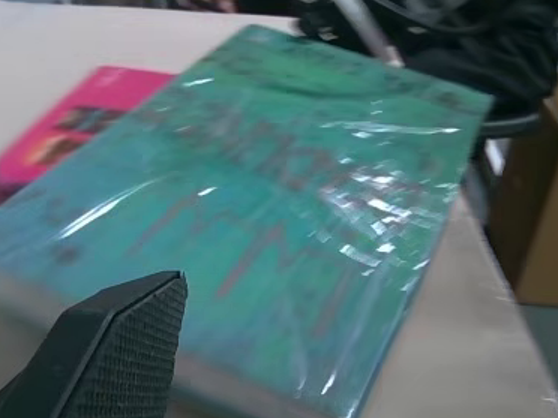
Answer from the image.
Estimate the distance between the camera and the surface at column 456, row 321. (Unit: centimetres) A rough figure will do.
26 centimetres
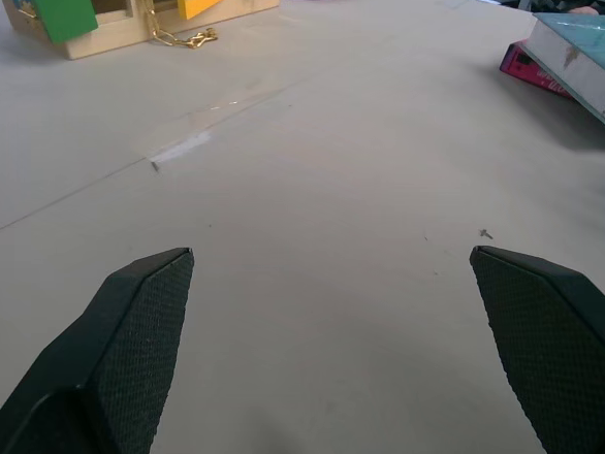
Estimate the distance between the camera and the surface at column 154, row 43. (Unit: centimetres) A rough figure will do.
40 centimetres
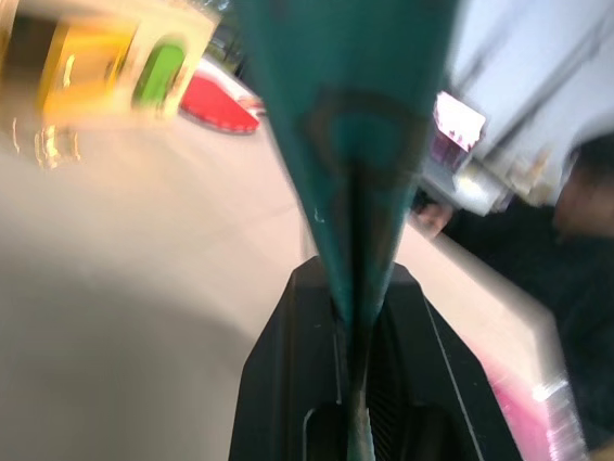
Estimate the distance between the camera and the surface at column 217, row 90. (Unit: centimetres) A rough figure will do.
63 centimetres
